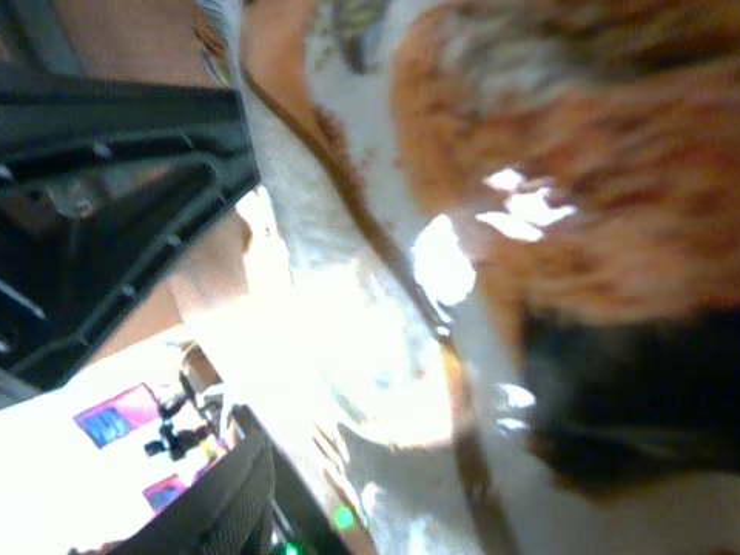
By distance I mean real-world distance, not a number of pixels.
How much distance lies between the point at [122, 250] and the point at [310, 526], point to point? No need to be exact.
Answer:
0.40 m
Which is closer to where the photo was taken from, the point at [310, 526] or the point at [151, 87]?
Answer:
The point at [151, 87]
Find the distance between the point at [124, 413] and the camera. No need to be exact.
Answer:
2.20 m
is the point at [11, 395] nearer to camera compared to the point at [105, 383]
Answer:
Yes
